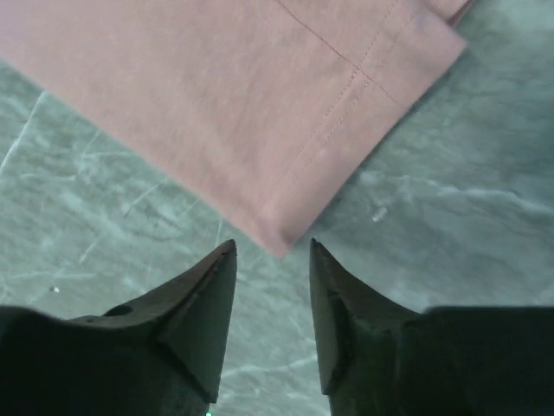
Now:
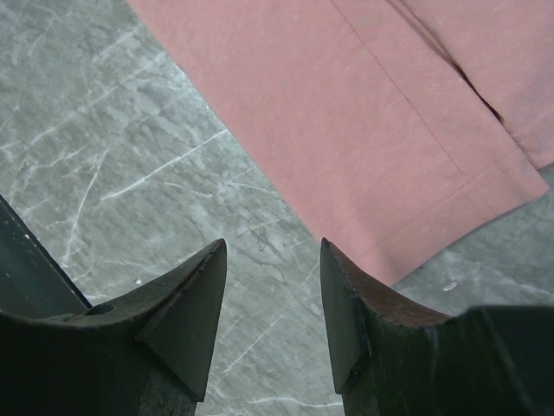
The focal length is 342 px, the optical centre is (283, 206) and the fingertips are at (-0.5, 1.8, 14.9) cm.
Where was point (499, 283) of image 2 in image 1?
[437, 196]
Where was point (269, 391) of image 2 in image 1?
[229, 364]
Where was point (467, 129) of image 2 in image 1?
out of view
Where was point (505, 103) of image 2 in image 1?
out of view
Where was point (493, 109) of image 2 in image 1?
out of view
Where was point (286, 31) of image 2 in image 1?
out of view
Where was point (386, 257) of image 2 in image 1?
[288, 200]
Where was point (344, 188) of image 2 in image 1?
[208, 125]
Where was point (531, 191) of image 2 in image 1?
[439, 58]
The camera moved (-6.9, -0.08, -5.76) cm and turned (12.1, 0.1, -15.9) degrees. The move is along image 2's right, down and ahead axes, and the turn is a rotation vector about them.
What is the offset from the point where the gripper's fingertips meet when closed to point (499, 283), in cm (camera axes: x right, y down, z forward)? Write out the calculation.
Same point in image 1: (437, 196)
Lens distortion: small
With the camera's turn undone = (437, 196) rotated by (-12.1, -0.1, 15.9) degrees = (427, 312)
Disparity in x = 427 - 499 = -72 px
Pixels from centre = 427 - 283 = 144 px
Depth = (focal length * move right - pixels from centre * move ahead) / disparity = (342 * (-6.9) - 144 * (-5.76)) / (-72) = (-2359.8 - (-829.44)) / (-72) = -1530.36 / (-72) = 21.3 cm
Right of the camera ≈ 13.6 cm
Down from the camera ≈ 4.9 cm
From the fingertips = (right, down, depth) - fingertips = (13.6, 4.9, 21.3) - (-0.5, 1.8, 14.9) = (14.1, 3.1, 6.4) cm
If I closed now, would that point be between the fingertips? no
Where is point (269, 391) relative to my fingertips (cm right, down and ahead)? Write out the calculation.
Same point in image 1: (229, 364)
Lens distortion: small
With the camera's turn undone = (229, 364) rotated by (-12.1, -0.1, 15.9) degrees = (164, 437)
Disparity in x = 164 - 269 = -105 px
Pixels from centre = 164 - 283 = -119 px
Depth = (focal length * move right - pixels from centre * move ahead) / disparity = (342 * (-6.9) - (-119) * (-5.76)) / (-105) = (-2359.8 - 685.44) / (-105) = -3045.24 / (-105) = 29.0 cm
Right of the camera ≈ -1.2 cm
Down from the camera ≈ 15.9 cm
From the fingertips = (right, down, depth) - fingertips = (-1.2, 15.9, 29.0) - (-0.5, 1.8, 14.9) = (-0.7, 14.1, 14.1) cm
If I closed now, would that point be between the fingertips? no
